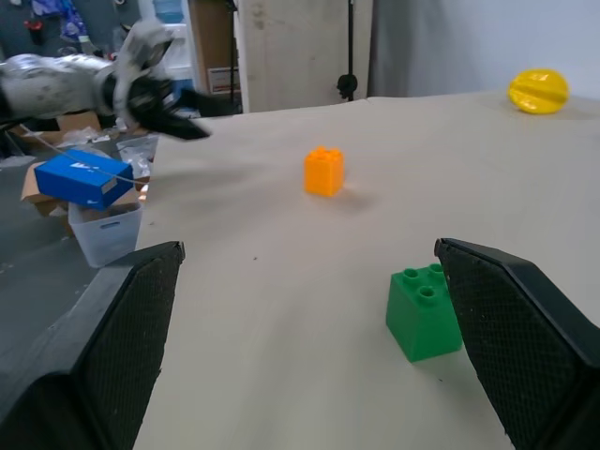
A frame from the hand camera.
what is distance of the green cube located at 424,312 to the camera
(Unit: m) ~0.177 metres.
closer one? the spot at 272,424 / the spot at 376,216 The spot at 272,424.
How far away from the viewer does the spot at 550,344 sit? (Unit: m) ~0.061 metres.
